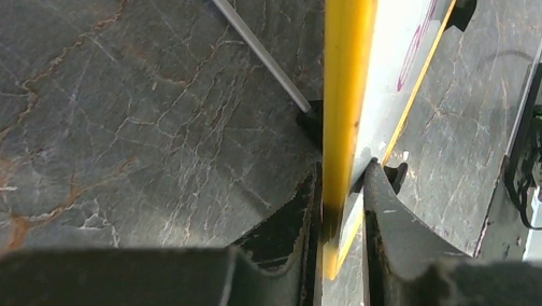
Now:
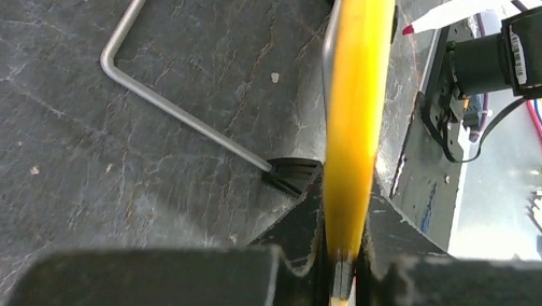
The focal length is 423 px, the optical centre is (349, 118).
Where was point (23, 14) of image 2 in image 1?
[254, 122]
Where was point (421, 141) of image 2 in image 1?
[501, 204]
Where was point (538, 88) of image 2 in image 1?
out of view
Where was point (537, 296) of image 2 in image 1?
on the gripper
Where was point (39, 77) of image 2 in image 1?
[259, 174]
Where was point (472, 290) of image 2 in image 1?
on the gripper
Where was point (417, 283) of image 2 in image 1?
on the gripper
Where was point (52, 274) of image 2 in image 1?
on the gripper
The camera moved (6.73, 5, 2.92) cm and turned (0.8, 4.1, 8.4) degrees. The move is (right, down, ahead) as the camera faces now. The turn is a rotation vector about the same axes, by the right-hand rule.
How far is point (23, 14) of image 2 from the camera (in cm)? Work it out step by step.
In image 1: (254, 122)
Lens distortion: too large to triangulate
Depth: about 15.6 cm
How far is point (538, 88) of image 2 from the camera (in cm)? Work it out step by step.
In image 1: out of view, so can't triangulate
Depth: about 42.2 cm
